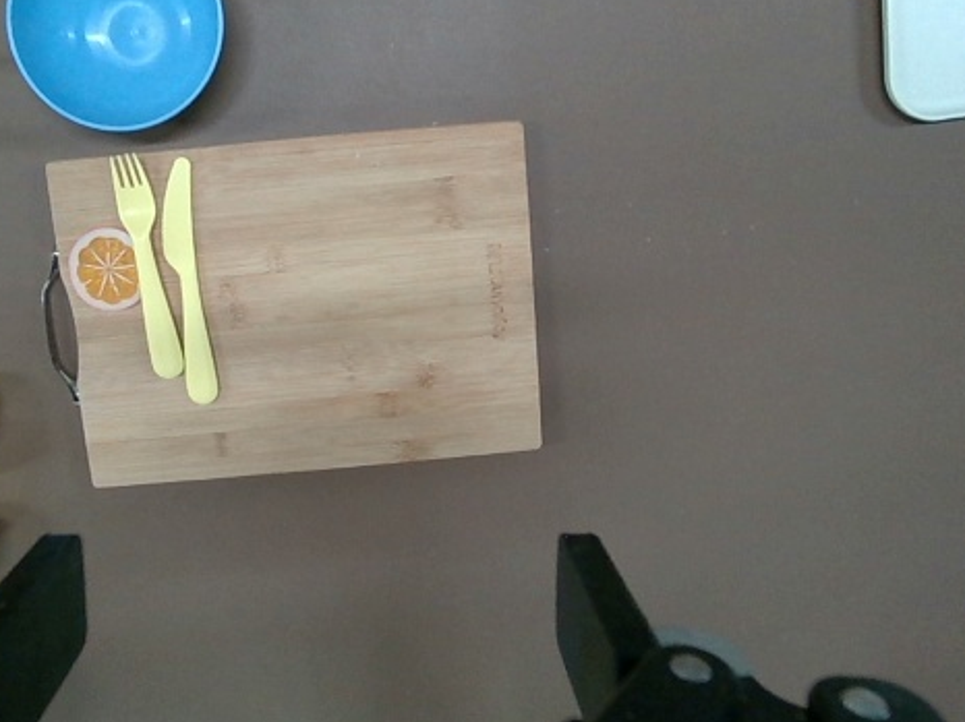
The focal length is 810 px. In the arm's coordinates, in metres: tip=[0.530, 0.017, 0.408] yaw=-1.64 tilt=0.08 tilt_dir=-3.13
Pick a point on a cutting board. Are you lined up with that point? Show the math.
Cutting board: pixel (363, 259)
Going straight down, the gripper lands at: (354, 239)
Gap right in the image ≈ 0.005 m
Gap up in the image ≈ -0.014 m
Image right, in the arm's axes = (cos(yaw), sin(yaw)) = (cos(-1.64), sin(-1.64)) = (-0.069, -0.998)
Image up, in the arm's axes = (-sin(yaw), cos(yaw)) = (0.998, -0.069)
Move = gap right × image right + gap up × image up = 0.005 × (-0.069, -0.998) + (-0.014) × (0.998, -0.069) = (-0.014, -0.004) m
Goal = tip + move = (0.530, 0.017) + (-0.014, -0.004) = (0.516, 0.013) m
Distance to move = √((-0.014)² + (-0.004)²) = 0.015 m
Lined up (within 0.02 m)? 0.015 < 0.02, so yes
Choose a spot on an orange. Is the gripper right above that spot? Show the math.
Orange: pixel (102, 259)
Going straight down, the gripper lands at: (354, 239)
Gap right in the image ≈ -0.175 m
Gap up in the image ≈ -0.008 m
Image right, in the arm's axes = (cos(yaw), sin(yaw)) = (cos(-1.64), sin(-1.64)) = (-0.069, -0.998)
Image up, in the arm's axes = (-sin(yaw), cos(yaw)) = (0.998, -0.069)
Move = gap right × image right + gap up × image up = -0.175 × (-0.069, -0.998) + (-0.008) × (0.998, -0.069) = (0.004, 0.175) m
Goal = tip + move = (0.530, 0.017) + (0.004, 0.175) = (0.534, 0.192) m
Distance to move = √(0.004² + 0.175²) = 0.175 m
Lined up (within 0.02 m)? 0.175 ≥ 0.02, so no
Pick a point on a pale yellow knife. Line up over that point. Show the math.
Pale yellow knife: pixel (181, 245)
Going straight down, the gripper lands at: (354, 239)
Gap right in the image ≈ -0.120 m
Gap up in the image ≈ 0.000 m
Image right, in the arm's axes = (cos(yaw), sin(yaw)) = (cos(-1.64), sin(-1.64)) = (-0.069, -0.998)
Image up, in the arm's axes = (-sin(yaw), cos(yaw)) = (0.998, -0.069)
Move = gap right × image right + gap up × image up = -0.120 × (-0.069, -0.998) + 0.000 × (0.998, -0.069) = (0.008, 0.120) m
Goal = tip + move = (0.530, 0.017) + (0.008, 0.120) = (0.538, 0.137) m
Distance to move = √(0.008² + 0.120²) = 0.120 m
Already lined up (within 0.02 m)? 0.120 ≥ 0.02, so no
